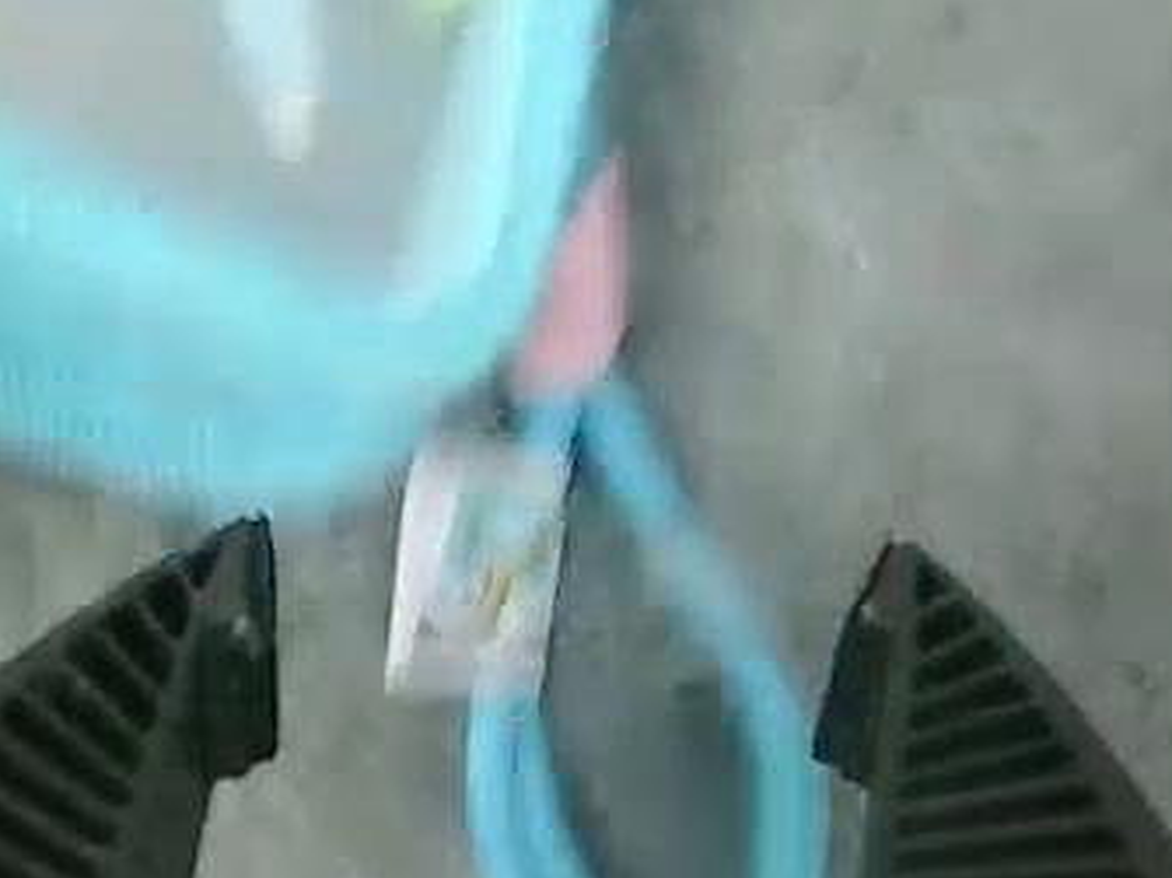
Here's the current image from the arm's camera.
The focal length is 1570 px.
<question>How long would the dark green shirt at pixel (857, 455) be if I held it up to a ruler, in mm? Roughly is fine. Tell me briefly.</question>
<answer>I can't see the dark green shirt here.</answer>
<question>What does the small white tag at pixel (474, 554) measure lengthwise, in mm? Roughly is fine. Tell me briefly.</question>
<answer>Roughly 36 millimeters at its longest.</answer>
